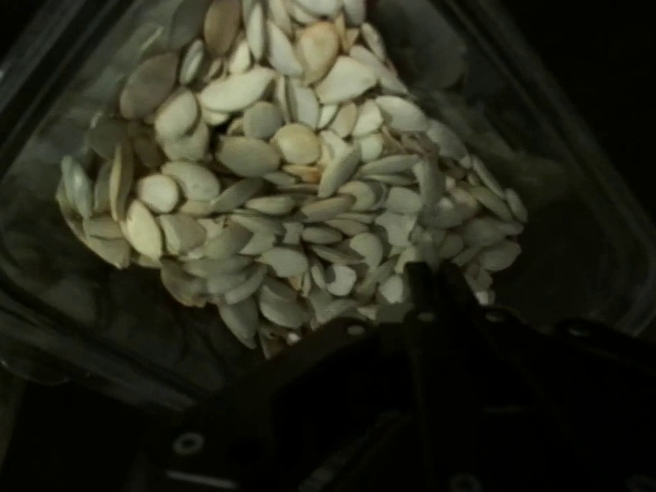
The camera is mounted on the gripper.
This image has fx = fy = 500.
**Question:** Give an estimate of the distance between the surface at [83, 161] and the pale seeds at pixel [279, 177]. Reply in plain English.
**Answer:** ~2.2 inches

**Question:** Give an estimate of the distance between the surface at [151, 411] and the surface at [385, 186]. Reply in plain English.
**Answer:** ~3.9 inches

**Question:** Give an estimate of the distance between the surface at [6, 141] and the surface at [135, 113]. Reply in plain English.
**Answer:** ~1.3 inches

**Question:** Give an estimate of the distance between the surface at [588, 250] and the surface at [144, 346]. Reply in plain English.
**Answer:** ~5.6 inches

**Question:** In this image, which is closer: the surface at [135, 113] or the pale seeds at pixel [279, 177]? Reply in plain English.
**Answer:** The surface at [135, 113] is in front.

**Question:** As seen in the photo, which lies farther from the camera: the surface at [83, 161] or the surface at [385, 186]? Reply in plain English.
**Answer:** The surface at [385, 186] is the more distant one.

**Question:** distance from camera to the surface at [144, 346]? Reply in plain English.
**Answer:** Depth: 5.7 inches.

